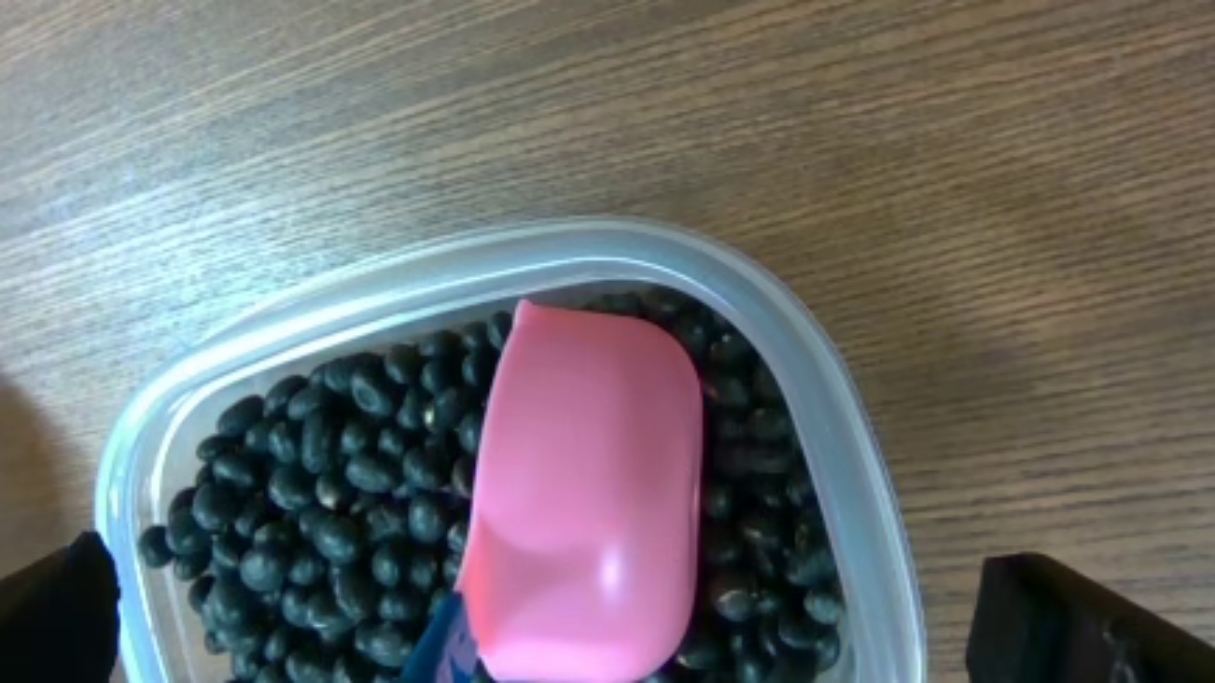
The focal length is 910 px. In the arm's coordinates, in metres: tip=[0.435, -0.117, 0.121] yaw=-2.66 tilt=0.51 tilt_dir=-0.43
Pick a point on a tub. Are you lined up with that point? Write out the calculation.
Tub: pixel (849, 463)
Going straight down, the gripper lands at: (695, 435)
Offset right in the image ≈ 0.028 m
Offset up in the image ≈ 0.001 m
Image right, in the arm's axes = (cos(yaw), sin(yaw)) = (cos(-2.66), sin(-2.66)) = (-0.886, -0.463)
Image up, in the arm's axes = (-sin(yaw), cos(yaw)) = (0.463, -0.886)
Move = offset right · image right + offset up · image up = 0.028 · (-0.886, -0.463) + 0.001 · (0.463, -0.886) = (-0.024, -0.014) m
Goal = tip + move = (0.435, -0.117) + (-0.024, -0.014) = (0.411, -0.131) m
Length of the move = √((-0.024)² + (-0.014)²) = 0.028 m
Lined up (within 0.02 m)? 0.028 ≥ 0.02, so no
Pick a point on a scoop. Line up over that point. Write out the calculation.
Scoop: pixel (575, 494)
Going straight down, the gripper lands at: (695, 435)
Offset right in the image ≈ -0.018 m
Offset up in the image ≈ -0.008 m
Image right, in the arm's axes = (cos(yaw), sin(yaw)) = (cos(-2.66), sin(-2.66)) = (-0.886, -0.463)
Image up, in the arm's axes = (-sin(yaw), cos(yaw)) = (0.463, -0.886)
Move = offset right · image right + offset up · image up = -0.018 · (-0.886, -0.463) + (-0.008) · (0.463, -0.886) = (0.012, 0.015) m
Goal = tip + move = (0.435, -0.117) + (0.012, 0.015) = (0.447, -0.102) m
Length of the move = √(0.012² + 0.015²) = 0.019 m
Lined up before moving (within 0.02 m)? 0.019 < 0.02, so yes
